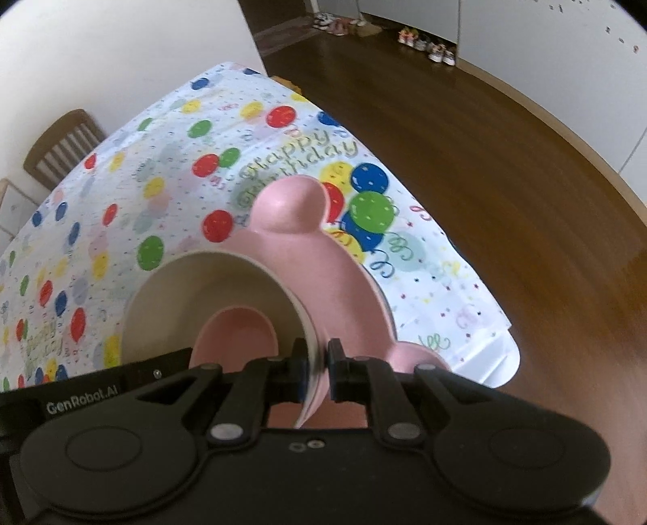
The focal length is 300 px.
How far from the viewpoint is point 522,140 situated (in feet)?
3.860

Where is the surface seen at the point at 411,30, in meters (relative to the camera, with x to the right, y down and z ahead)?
(0.693, -1.791, 1.579)

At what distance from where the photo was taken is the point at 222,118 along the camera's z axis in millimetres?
427

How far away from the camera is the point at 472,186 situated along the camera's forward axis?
112.3 centimetres

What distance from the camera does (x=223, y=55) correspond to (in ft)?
3.377

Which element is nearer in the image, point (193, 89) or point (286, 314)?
point (286, 314)

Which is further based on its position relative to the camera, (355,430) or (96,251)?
(96,251)

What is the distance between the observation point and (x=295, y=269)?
251 millimetres

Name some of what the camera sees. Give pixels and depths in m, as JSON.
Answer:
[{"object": "pink bowl", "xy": [239, 335], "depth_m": 0.159}]

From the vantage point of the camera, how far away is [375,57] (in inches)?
65.62

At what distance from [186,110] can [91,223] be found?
0.889 feet

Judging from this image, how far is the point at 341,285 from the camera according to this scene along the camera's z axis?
0.747 feet

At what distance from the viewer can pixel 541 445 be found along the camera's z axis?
0.042 metres

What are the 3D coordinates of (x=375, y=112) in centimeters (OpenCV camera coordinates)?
(30.6, -86.4, 140.7)

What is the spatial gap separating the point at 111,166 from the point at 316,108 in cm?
40.9

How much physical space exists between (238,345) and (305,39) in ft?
8.953

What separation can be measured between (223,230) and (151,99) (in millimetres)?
1166
